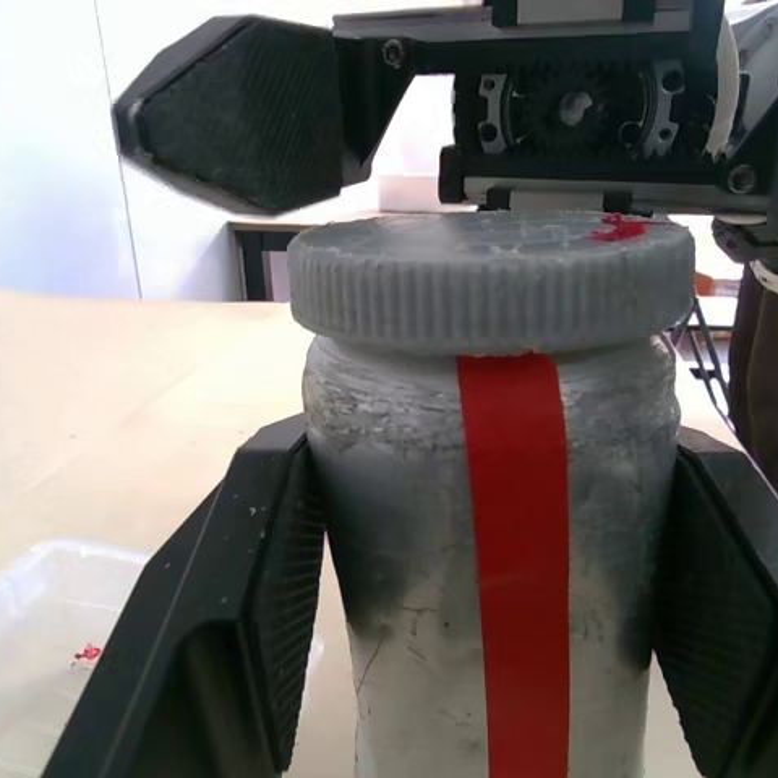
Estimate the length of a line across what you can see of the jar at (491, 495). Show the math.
Actual span ≈ 4.0 cm
Edges: (324, 495), (666, 495)
Span in pixels = 666 − 324 = 342 px
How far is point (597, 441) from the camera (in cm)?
6.6
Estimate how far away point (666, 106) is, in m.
0.117
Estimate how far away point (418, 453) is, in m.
0.066
